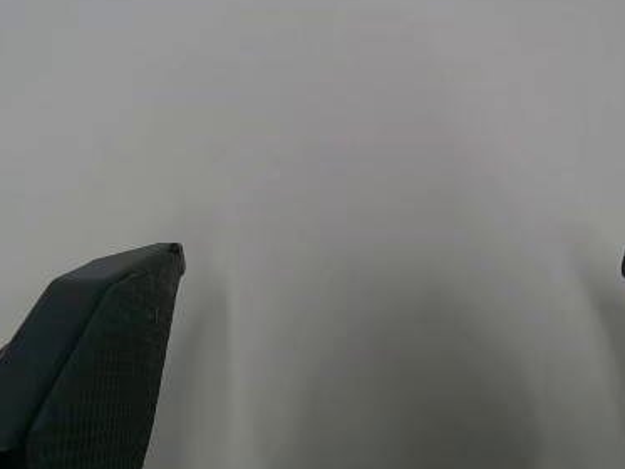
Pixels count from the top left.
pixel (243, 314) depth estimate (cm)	12
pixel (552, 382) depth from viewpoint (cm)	11
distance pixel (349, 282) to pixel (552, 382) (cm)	4
